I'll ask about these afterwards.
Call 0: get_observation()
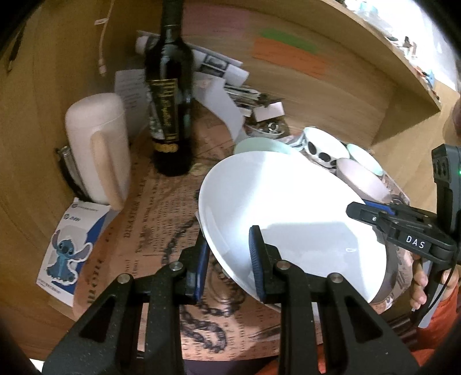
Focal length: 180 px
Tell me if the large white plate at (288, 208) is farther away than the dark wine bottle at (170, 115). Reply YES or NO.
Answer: NO.
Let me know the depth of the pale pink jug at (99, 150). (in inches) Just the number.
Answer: 5.2
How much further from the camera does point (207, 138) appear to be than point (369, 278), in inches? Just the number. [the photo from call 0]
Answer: 7.8
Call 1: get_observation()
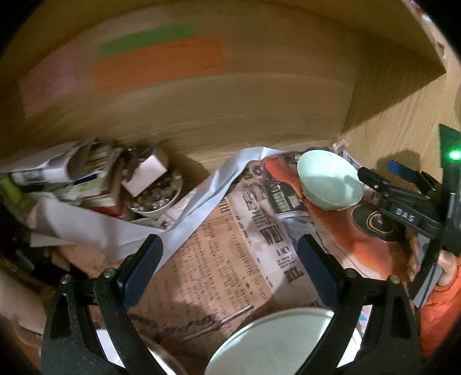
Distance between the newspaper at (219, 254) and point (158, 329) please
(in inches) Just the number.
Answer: 5.7
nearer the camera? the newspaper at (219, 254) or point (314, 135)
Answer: newspaper at (219, 254)
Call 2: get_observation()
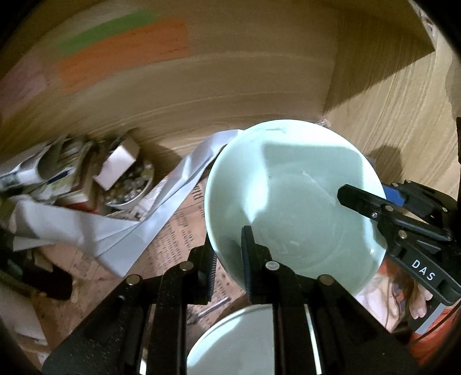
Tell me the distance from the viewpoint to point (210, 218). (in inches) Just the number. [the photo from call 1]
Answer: 11.2
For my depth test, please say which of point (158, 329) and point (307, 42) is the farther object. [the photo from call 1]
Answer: point (307, 42)
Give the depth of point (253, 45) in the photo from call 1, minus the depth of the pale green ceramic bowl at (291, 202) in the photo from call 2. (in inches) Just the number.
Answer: 2.4
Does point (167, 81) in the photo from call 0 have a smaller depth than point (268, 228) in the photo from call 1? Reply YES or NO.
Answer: YES.
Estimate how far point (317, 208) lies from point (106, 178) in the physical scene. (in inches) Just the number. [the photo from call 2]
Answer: 10.9
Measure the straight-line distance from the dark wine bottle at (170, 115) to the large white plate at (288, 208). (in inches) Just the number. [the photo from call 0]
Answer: 7.5
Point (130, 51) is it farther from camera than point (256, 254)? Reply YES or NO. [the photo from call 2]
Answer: YES.
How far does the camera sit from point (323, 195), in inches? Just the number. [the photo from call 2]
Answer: 6.1
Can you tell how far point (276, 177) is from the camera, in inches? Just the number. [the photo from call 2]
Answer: 6.3
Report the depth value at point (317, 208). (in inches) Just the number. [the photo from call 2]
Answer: 5.9
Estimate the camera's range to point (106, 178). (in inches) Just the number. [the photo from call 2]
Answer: 8.6
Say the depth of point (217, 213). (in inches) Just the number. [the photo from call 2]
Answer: 4.4
